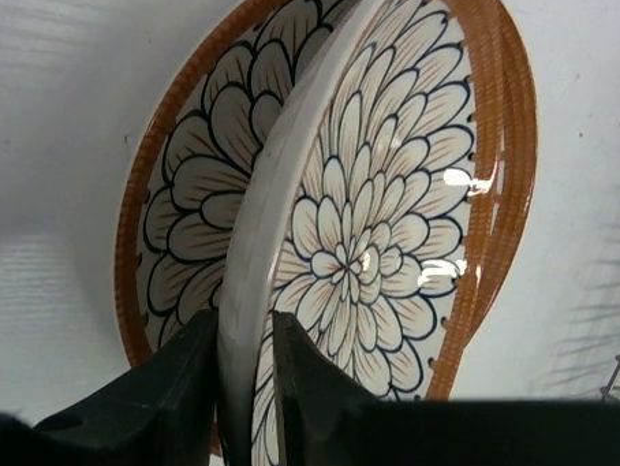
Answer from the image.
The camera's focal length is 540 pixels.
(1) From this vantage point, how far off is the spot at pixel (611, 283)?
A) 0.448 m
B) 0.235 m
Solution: A
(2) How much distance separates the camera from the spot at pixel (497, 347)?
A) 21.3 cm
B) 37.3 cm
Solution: B
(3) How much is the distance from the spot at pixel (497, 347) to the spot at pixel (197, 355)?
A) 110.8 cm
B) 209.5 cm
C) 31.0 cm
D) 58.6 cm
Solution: C
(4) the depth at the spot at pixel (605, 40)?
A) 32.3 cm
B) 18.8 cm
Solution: A
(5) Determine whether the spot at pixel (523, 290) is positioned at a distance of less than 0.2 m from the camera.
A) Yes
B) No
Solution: B
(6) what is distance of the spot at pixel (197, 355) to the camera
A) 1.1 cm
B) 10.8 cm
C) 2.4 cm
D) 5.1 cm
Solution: B
